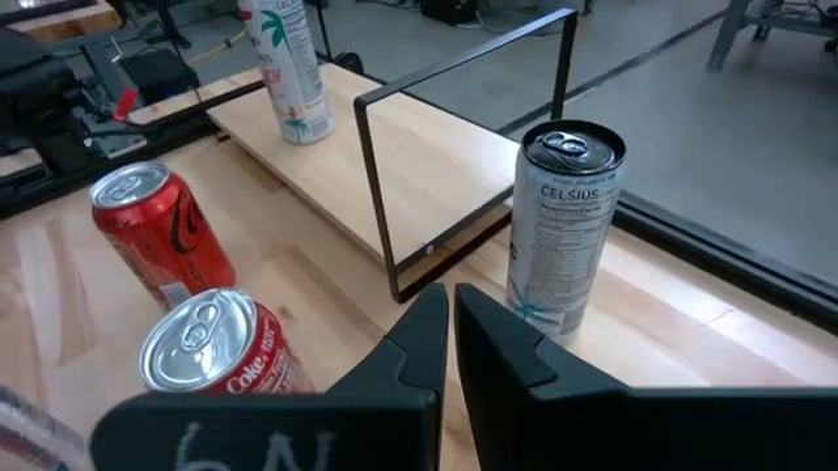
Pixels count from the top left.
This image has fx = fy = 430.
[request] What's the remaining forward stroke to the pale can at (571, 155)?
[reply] 12.5 centimeters
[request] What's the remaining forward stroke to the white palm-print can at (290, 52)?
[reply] 35.4 centimeters
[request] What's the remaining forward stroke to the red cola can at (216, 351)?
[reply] 6.3 centimeters
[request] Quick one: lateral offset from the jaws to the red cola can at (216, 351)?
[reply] left 10.0 centimeters
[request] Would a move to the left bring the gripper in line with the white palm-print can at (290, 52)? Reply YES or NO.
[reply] YES
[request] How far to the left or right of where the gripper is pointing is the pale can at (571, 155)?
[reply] right 6.9 centimeters
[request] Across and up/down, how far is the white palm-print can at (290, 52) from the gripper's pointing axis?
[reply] left 13.6 centimeters, then up 7.5 centimeters
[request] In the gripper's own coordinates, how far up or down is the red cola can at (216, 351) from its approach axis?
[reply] down 6.1 centimeters
